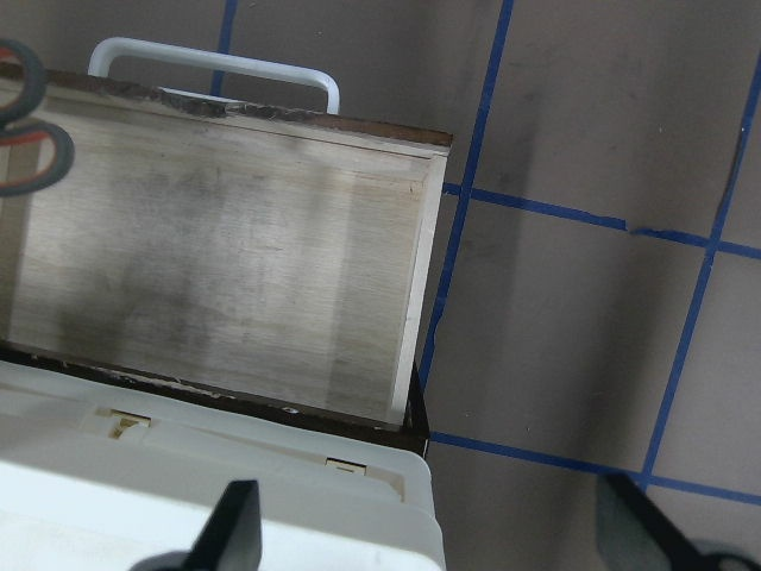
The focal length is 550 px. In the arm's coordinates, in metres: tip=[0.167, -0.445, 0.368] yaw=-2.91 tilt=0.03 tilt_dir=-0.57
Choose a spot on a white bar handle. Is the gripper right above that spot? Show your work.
White bar handle: at (304, 77)
Where the gripper would land: (408, 352)
Offset right in the picture: about -0.065 m
Offset up in the picture: about 0.183 m
Picture right, in the arm's axes = (cos(yaw), sin(yaw)) = (cos(-2.91), sin(-2.91)) = (-0.973, -0.230)
Picture up, in the arm's axes = (-sin(yaw), cos(yaw)) = (0.230, -0.973)
Move = offset right * picture right + offset up * picture up = -0.065 * (-0.973, -0.230) + 0.183 * (0.230, -0.973) = (0.105, -0.163) m
Target = tip + move = (0.167, -0.445) + (0.105, -0.163) = (0.272, -0.608) m
Distance to move = sqrt(0.105^2 + (-0.163)^2) = 0.194 m
Lined up (within 0.02 m)? 0.194 >= 0.02, so no
